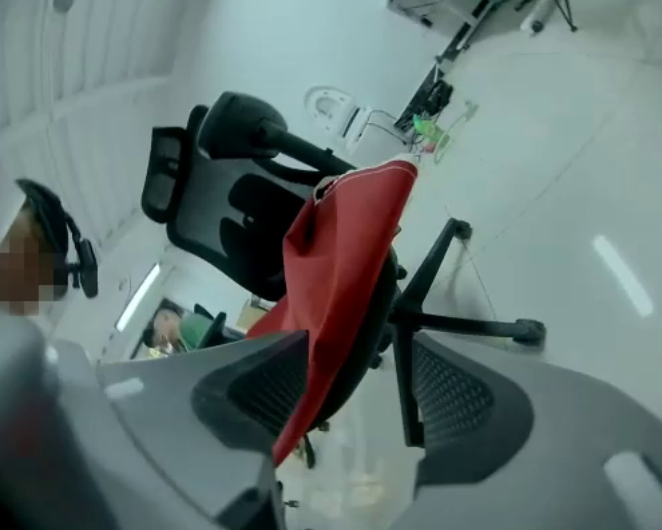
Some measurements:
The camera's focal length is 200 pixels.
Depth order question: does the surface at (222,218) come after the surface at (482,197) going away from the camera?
Yes

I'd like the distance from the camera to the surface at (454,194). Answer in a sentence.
Seen from the camera, the surface at (454,194) lies at a depth of 25.5 inches.

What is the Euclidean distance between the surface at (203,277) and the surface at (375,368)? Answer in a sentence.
The distance separating the surface at (203,277) and the surface at (375,368) is roughly 148.8 inches.

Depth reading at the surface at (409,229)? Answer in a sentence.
In this image, the depth of the surface at (409,229) is roughly 35.2 inches.

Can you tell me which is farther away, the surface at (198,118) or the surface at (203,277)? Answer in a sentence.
Between the surface at (198,118) and the surface at (203,277), the greater distance from the camera belongs to the surface at (203,277).

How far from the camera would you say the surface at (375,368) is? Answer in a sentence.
The camera is separated from the surface at (375,368) by 31.1 inches.

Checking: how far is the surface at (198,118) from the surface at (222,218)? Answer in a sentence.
The straight-line distance between the surface at (198,118) and the surface at (222,218) is 12.8 inches.

